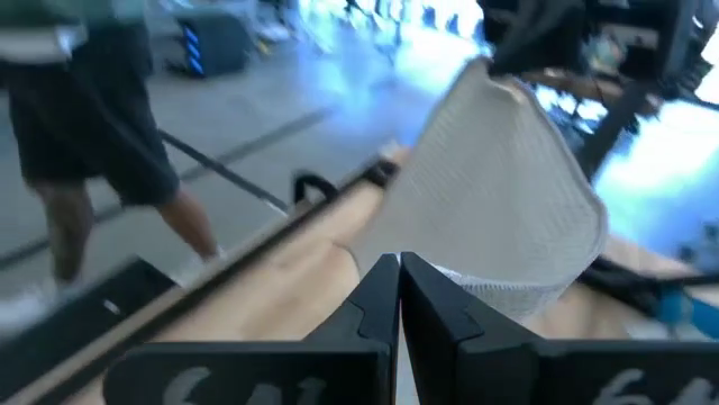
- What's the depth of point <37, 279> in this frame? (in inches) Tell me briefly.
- Point <37, 279> sits 58.6 inches from the camera.
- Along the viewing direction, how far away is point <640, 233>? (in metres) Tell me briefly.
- Relative to the camera, point <640, 233> sits at a depth of 2.151 metres.
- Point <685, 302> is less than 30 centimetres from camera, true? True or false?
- False.
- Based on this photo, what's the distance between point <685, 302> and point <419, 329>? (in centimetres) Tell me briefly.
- Straight-line distance, point <685, 302> to point <419, 329>: 66.2 centimetres.
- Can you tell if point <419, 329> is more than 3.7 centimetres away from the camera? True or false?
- True.
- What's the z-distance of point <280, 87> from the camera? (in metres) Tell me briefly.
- From the viewpoint of this photo, point <280, 87> is 3.364 metres away.
